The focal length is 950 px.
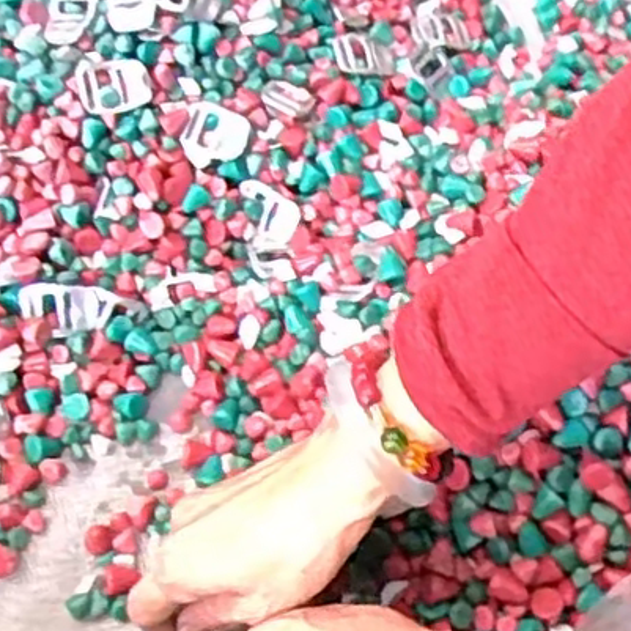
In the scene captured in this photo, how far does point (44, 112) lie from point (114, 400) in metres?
0.160

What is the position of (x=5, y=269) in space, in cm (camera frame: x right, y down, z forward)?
(-16.3, -2.4, 50.6)

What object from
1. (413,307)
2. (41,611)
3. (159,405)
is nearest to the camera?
(413,307)

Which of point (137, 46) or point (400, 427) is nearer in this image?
point (400, 427)

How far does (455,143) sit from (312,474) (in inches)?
9.75

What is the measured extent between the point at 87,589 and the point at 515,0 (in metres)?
0.451

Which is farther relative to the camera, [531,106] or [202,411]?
[531,106]

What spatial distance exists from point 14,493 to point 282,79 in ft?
0.874

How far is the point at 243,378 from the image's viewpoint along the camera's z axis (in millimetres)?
504

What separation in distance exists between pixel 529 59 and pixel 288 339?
25.1cm

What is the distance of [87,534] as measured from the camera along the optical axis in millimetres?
470

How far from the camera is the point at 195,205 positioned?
52.9cm

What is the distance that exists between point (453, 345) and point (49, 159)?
279 millimetres

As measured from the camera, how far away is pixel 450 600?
0.432 m

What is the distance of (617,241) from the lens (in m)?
0.303

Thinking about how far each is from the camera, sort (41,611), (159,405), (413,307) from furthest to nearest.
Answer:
(159,405) > (41,611) > (413,307)

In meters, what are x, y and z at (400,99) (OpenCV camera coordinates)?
(0.052, -0.131, 0.571)

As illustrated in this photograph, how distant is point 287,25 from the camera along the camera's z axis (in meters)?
0.562

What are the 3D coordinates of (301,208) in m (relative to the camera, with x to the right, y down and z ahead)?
(-0.008, -0.060, 0.535)

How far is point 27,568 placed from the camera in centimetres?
47.3

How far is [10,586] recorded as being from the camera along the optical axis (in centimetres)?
47.0

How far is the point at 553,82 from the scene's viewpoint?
22.26 inches
